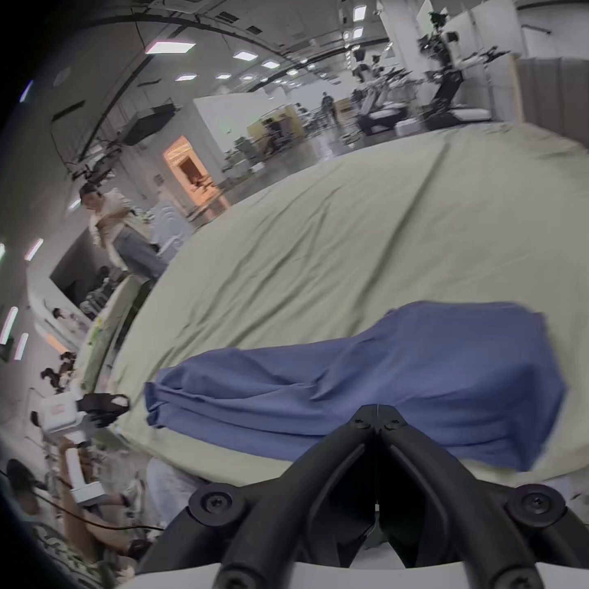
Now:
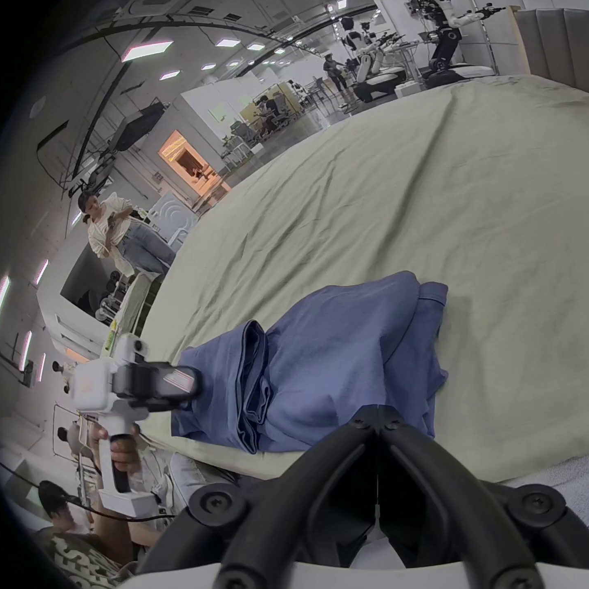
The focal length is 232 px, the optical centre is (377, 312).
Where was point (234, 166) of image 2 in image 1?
[234, 181]
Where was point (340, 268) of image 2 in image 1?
[325, 305]
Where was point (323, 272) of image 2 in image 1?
[310, 307]
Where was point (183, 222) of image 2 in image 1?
[178, 230]
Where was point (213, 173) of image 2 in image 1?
[212, 185]
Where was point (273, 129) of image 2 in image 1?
[276, 150]
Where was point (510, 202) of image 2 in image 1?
[482, 255]
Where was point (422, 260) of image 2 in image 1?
[397, 306]
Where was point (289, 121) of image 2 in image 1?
[291, 144]
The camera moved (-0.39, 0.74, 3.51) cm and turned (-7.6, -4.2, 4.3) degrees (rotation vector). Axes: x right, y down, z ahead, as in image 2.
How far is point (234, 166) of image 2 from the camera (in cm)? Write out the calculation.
In image 1: (234, 181)
Lens distortion: too large to triangulate
Estimated depth ≈ 476.8 cm
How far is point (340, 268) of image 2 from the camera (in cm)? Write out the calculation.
In image 1: (325, 305)
Lens distortion: small
Corrected for the turn = (325, 305) rotated by (7.6, 4.2, -4.3) degrees = (341, 278)
Shift in y = 278 - 268 = 10 px
Pixels from centre = 278 - 312 = -34 px
Depth = (focal length * move down - pixels from centre * move ahead) / shift = (232 * 0.74 - (-34) * 3.51) / 10 = (171.68 - (-119.34)) / 10 = 291.02 / 10 = 29.1 cm
